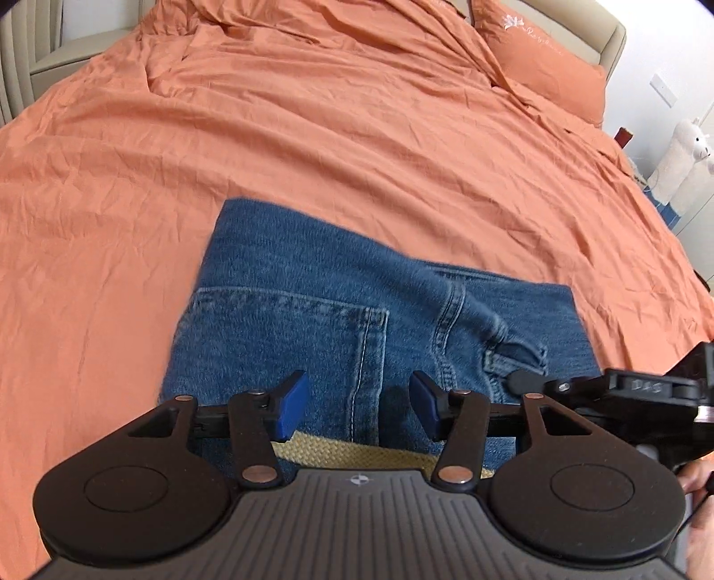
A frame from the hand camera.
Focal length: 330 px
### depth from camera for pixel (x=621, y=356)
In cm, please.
29.6 centimeters

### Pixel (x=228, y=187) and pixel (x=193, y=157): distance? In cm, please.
6.0 centimeters

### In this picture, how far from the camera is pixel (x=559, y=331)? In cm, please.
29.0 centimeters

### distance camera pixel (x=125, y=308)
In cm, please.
19.6 centimeters

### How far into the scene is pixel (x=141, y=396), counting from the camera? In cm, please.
17.0 centimeters

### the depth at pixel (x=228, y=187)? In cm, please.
26.7 centimeters

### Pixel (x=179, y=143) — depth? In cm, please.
27.8 centimeters

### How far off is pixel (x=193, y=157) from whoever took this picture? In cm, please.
27.2 centimeters

